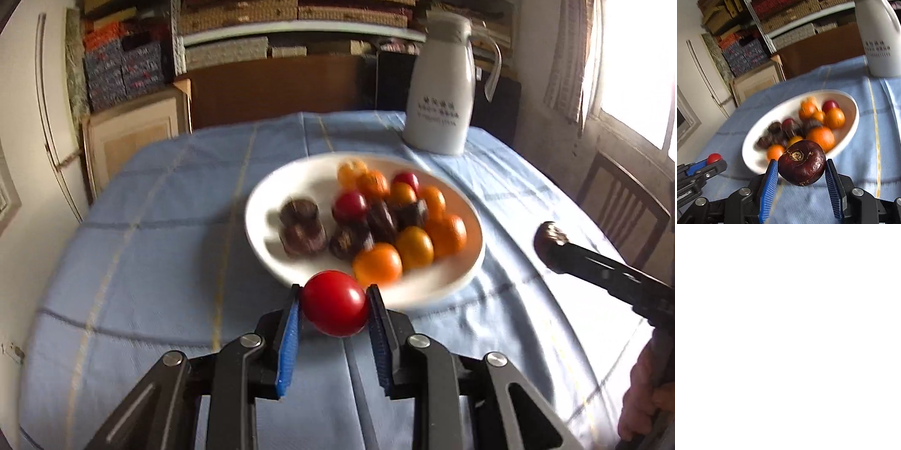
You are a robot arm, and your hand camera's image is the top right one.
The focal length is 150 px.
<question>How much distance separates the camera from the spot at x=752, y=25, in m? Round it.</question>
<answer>1.59 m</answer>
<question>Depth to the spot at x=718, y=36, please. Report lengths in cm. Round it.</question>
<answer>148 cm</answer>
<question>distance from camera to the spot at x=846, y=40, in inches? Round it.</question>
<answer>41 in</answer>
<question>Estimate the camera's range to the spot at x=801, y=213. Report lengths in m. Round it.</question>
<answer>0.17 m</answer>
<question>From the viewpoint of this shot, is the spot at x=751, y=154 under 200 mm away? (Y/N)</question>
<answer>N</answer>
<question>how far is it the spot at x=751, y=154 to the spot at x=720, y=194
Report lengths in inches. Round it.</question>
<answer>5 in</answer>
